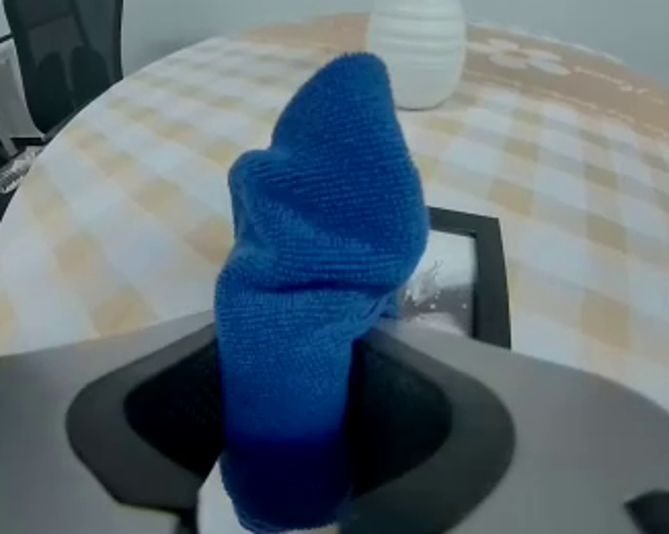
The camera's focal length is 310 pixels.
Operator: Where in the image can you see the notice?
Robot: notice not found
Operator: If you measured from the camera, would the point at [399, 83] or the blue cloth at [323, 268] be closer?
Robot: the blue cloth at [323, 268]
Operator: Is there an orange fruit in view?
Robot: no
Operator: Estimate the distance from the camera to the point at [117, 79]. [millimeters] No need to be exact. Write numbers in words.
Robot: six hundred twenty-two millimetres
